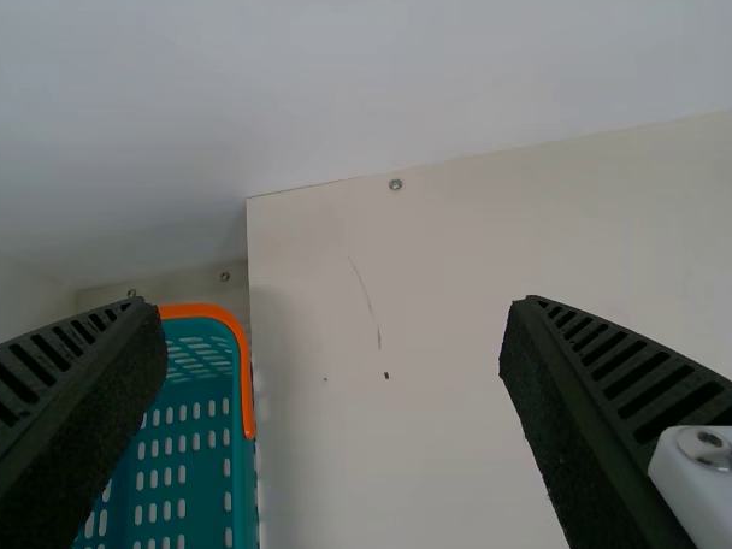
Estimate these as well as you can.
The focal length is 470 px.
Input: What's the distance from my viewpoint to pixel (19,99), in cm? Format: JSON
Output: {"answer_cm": 38.3}
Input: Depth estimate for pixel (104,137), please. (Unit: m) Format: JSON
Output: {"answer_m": 0.433}
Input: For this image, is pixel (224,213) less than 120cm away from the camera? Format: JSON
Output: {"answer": true}
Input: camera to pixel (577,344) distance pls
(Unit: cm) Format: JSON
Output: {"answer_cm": 9.4}
